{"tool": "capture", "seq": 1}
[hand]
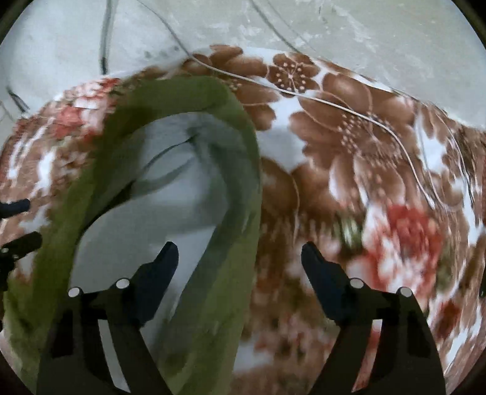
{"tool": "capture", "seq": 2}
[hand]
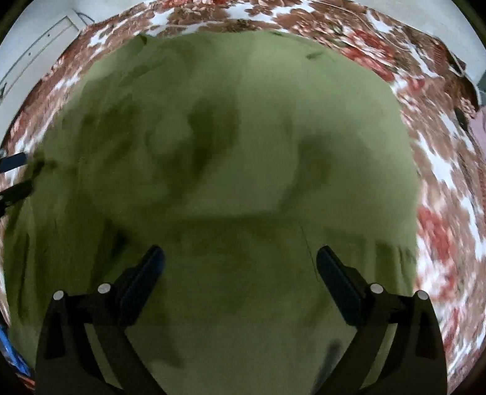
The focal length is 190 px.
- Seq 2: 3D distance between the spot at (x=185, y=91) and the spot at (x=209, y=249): 7.3 inches
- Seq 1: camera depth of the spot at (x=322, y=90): 8.8 inches
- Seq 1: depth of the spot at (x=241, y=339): 5.9 inches
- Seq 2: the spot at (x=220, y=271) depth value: 6.1 inches
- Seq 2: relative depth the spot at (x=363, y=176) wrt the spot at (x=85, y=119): -1.4 inches
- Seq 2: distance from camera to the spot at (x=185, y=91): 8.0 inches
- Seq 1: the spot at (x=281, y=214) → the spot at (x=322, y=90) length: 7.2 inches
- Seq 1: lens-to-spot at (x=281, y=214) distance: 7.8 inches
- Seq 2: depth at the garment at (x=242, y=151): 7.4 inches
